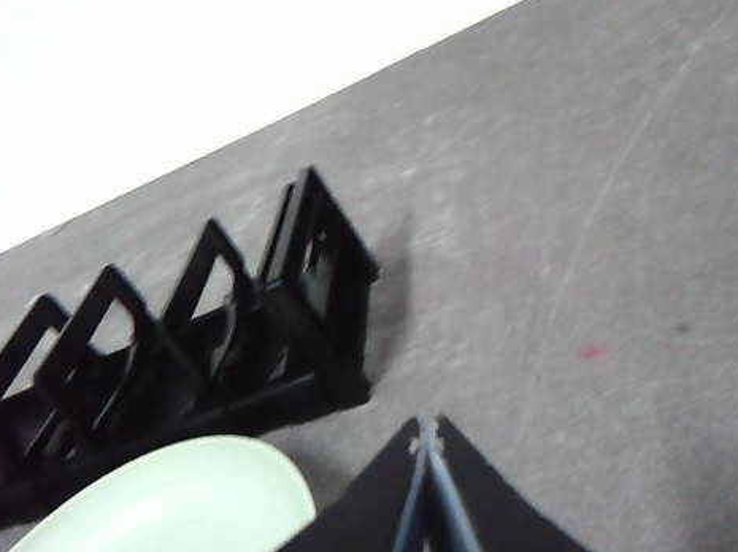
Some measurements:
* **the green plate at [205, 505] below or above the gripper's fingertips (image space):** Below.
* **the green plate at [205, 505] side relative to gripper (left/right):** Left.
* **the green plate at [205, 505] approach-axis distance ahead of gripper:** 163 mm.
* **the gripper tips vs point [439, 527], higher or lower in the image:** Higher.
